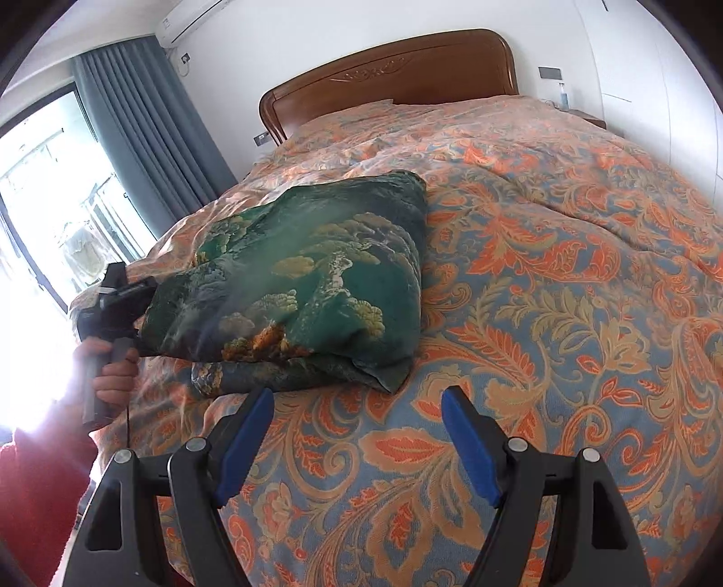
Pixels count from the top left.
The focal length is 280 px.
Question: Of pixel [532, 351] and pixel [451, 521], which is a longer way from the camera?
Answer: pixel [532, 351]

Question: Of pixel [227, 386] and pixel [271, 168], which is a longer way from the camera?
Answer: pixel [271, 168]

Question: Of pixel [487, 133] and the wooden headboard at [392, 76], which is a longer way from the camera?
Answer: the wooden headboard at [392, 76]

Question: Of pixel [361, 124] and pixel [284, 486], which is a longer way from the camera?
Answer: pixel [361, 124]

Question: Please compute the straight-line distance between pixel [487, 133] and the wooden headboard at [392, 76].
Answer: around 114.9 centimeters

